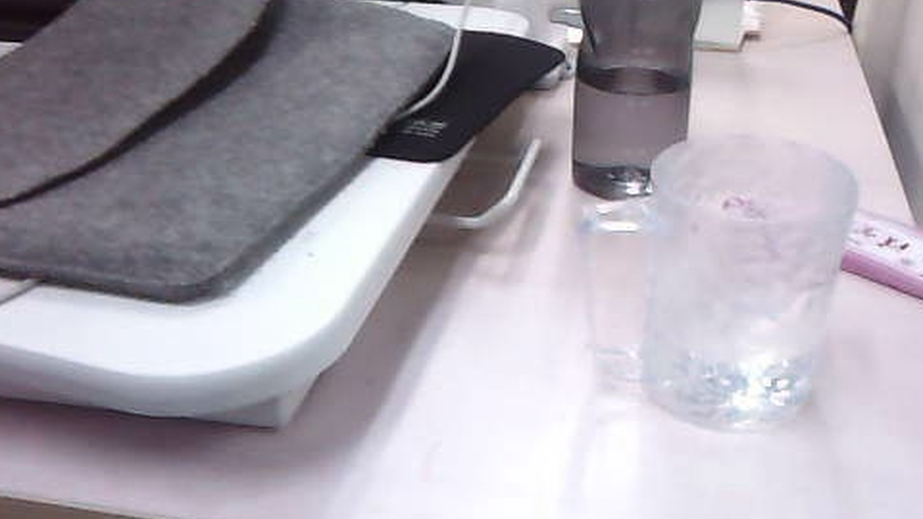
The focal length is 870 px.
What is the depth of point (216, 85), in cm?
46.7
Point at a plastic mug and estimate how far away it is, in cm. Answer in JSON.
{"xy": [708, 312], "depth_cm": 32.9}
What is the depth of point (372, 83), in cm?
46.2
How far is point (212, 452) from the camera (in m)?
0.341
